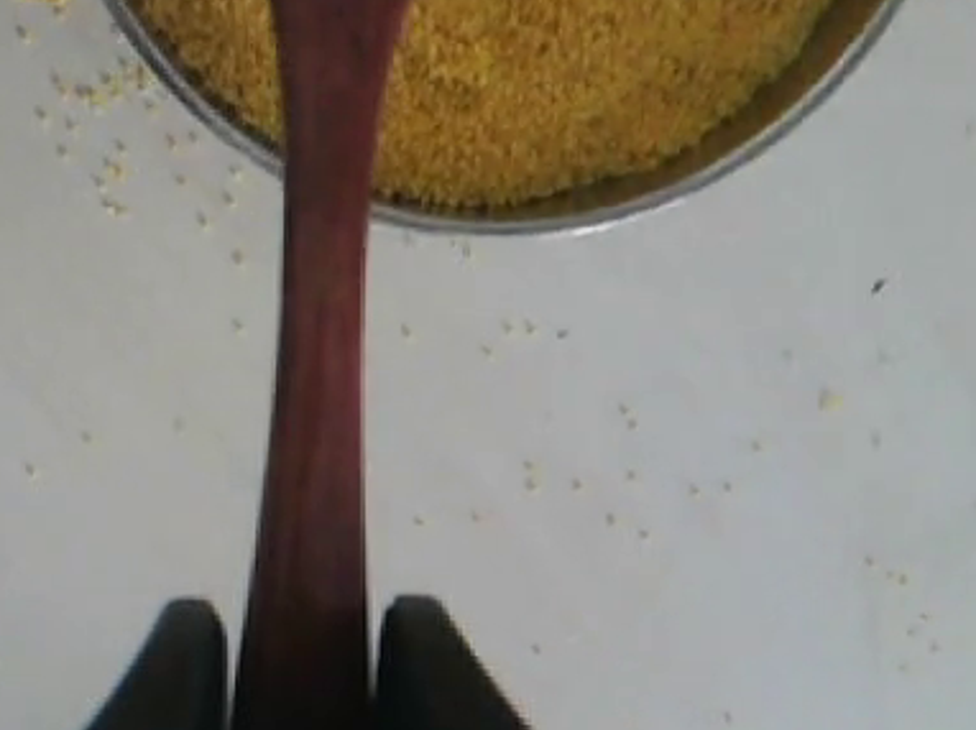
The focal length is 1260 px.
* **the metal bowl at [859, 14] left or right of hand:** right
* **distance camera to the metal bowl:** 199 mm
